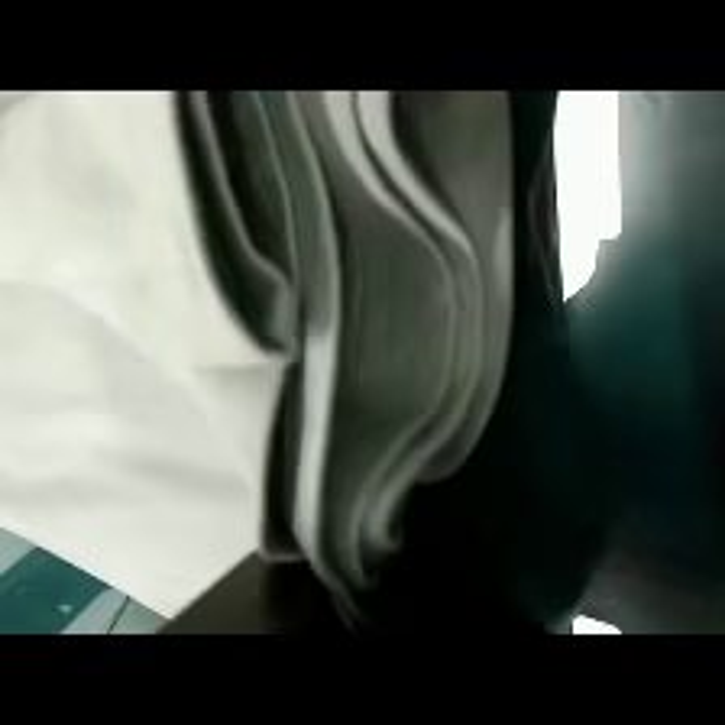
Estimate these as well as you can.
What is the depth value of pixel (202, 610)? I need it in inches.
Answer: 4.5
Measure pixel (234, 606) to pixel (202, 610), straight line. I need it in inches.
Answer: 0.2
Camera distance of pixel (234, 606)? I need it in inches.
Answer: 4.5
